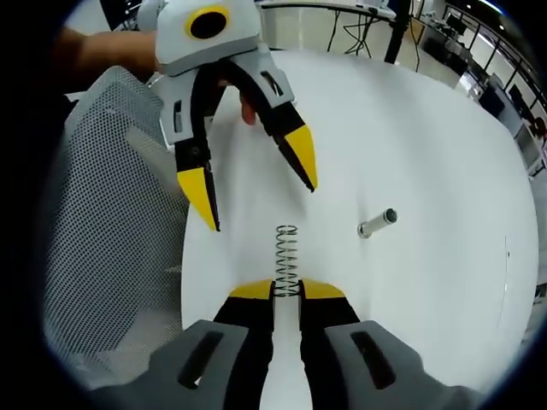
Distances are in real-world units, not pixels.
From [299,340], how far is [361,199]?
0.526 ft

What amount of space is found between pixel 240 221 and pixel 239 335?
0.453 feet

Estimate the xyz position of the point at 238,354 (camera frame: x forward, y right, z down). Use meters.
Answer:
(0.040, -0.013, 0.048)

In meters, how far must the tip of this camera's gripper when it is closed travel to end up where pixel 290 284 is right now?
0.008

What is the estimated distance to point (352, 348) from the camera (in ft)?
0.135

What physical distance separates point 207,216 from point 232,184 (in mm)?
84

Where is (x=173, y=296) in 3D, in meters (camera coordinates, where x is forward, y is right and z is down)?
(0.192, -0.147, 0.131)

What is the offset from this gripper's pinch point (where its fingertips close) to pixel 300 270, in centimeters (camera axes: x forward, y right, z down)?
(3.7, 1.5, 0.3)

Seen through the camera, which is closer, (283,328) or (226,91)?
(283,328)

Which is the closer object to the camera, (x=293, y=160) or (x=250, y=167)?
(x=293, y=160)

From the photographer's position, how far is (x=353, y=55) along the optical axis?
0.993 feet

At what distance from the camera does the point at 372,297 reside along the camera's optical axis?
0.146m

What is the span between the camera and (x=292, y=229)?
0.175 meters

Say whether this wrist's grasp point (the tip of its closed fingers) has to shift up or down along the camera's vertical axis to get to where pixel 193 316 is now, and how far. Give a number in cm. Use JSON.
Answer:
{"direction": "down", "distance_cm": 6.2}

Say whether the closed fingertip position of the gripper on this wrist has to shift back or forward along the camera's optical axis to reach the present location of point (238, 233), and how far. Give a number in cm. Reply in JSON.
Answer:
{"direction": "forward", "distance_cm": 5.3}

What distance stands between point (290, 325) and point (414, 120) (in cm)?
34.7

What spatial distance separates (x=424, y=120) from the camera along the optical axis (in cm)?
22.4

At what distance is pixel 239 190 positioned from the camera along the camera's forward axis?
19.5cm

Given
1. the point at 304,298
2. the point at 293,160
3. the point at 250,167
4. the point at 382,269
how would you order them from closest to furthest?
the point at 304,298
the point at 293,160
the point at 382,269
the point at 250,167

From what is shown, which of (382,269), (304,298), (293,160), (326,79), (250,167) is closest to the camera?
(304,298)

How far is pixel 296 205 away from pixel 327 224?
0.123 feet

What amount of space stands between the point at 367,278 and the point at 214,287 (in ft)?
0.504

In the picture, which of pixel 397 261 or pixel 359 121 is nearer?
pixel 397 261

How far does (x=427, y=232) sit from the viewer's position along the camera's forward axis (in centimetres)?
16.2

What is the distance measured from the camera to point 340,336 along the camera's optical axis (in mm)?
48

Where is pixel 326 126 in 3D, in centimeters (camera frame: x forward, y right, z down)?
(21.9, 6.1, -9.9)

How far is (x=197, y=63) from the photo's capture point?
9.7cm
